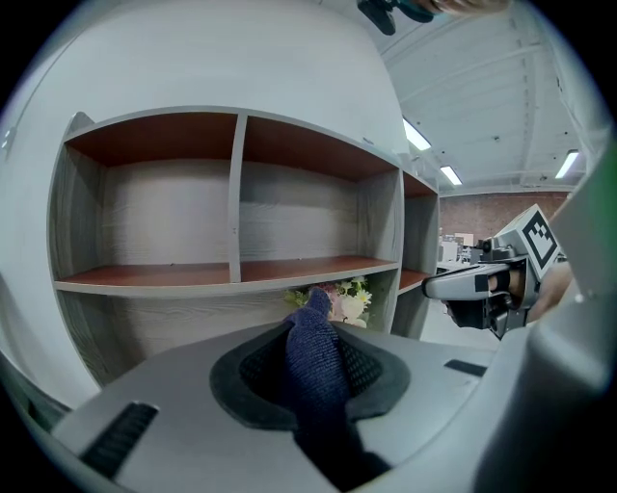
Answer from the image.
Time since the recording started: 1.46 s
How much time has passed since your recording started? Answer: 1.46 s have passed since the recording started.
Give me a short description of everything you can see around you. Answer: You are facing a grey shelving unit with empty upper compartments against a white wall, with some flowers in its lower part. Your gripper is in the foreground with dark blue fabric between its jaws. On the right there is another device carrying a black-and-white square marker, and behind it a room with ceiling lights and a brick-coloured wall.
Looking at this photo, is the dark blue cloth at (312, 356) or point (405, 300) farther from where the picture was taken? Use a full sentence. Answer: Of the dark blue cloth at (312, 356) and point (405, 300), the one with the larger depth is point (405, 300).
i need the depth for point (373, 156)
Give it in m. Round it. Use a full sentence. Answer: Seen from the camera, point (373, 156) lies at a depth of 0.23 m.
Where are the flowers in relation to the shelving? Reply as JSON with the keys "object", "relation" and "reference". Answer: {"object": "flowers", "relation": "under", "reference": "middle shelf"}
Could you tell me how far apart the dark blue cloth at (312, 356) and point (405, 300) really are? Give it in m. Round it. Use a full sentence. Answer: A string stretched from the dark blue cloth at (312, 356) to point (405, 300) would measure 0.58 m.
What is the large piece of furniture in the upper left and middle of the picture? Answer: It is a shelving unit with grey wood-look sides and reddish-brown surfaces inside.
